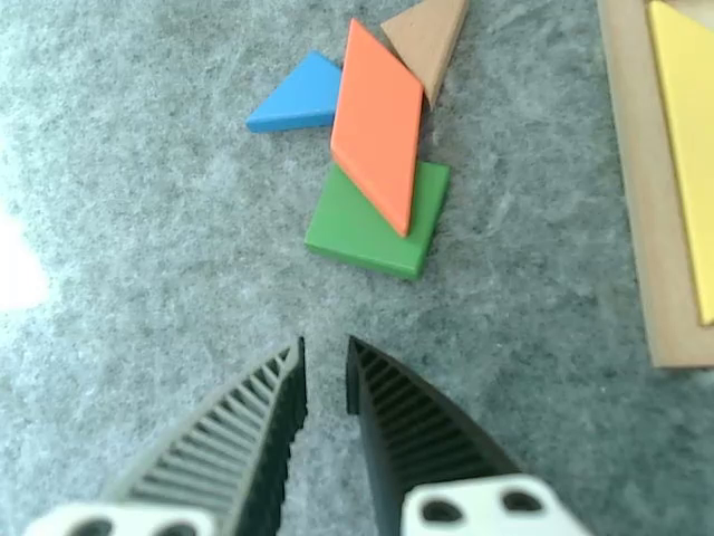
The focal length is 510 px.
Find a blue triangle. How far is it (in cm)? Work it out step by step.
Pixel: (297, 98)
Edges: (280, 130), (339, 67)
Size in pixels = √((339 − 280)² + (130 − 67)²) = 86 px
Physical size ≈ 2.6 cm
Distance = focal length × physical size / size in pixels = 510 × 2.6 / 86 = 15.4 cm
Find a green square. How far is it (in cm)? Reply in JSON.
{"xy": [363, 236], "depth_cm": 13.6}
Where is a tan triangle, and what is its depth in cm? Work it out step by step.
Pixel: (430, 35)
Edges: (381, 29), (452, 53)
Size in pixels = √((452 − 381)² + (53 − 29)²) = 75 px
Physical size ≈ 2.3 cm
Distance = focal length × physical size / size in pixels = 510 × 2.3 / 75 = 15.6 cm
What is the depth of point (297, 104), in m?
0.149
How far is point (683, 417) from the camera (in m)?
0.124
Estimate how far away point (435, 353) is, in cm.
13.4
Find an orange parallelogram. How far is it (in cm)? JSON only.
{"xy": [378, 123], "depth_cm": 14.1}
